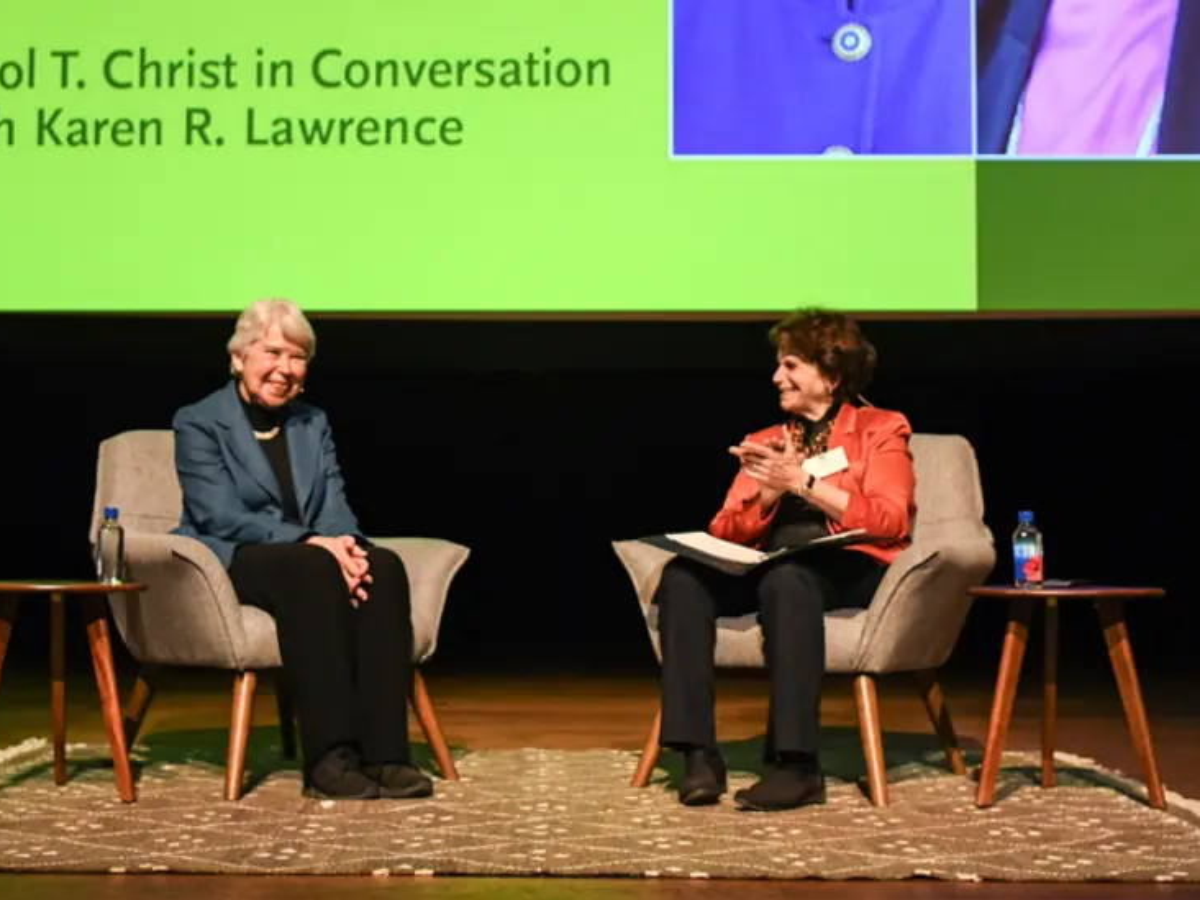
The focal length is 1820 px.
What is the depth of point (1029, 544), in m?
3.684
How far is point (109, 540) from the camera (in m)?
3.730
